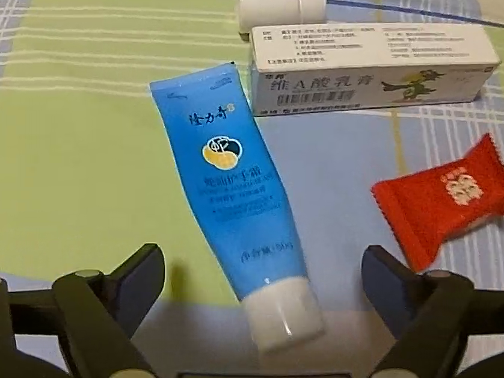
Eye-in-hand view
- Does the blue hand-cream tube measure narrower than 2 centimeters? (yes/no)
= no
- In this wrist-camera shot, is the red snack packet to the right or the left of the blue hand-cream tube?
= right
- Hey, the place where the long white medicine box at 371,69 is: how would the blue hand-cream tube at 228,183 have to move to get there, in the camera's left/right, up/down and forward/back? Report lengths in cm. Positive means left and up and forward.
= -6.3, +5.0, +0.5
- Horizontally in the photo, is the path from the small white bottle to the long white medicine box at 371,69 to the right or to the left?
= right
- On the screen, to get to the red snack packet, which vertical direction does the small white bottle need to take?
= down
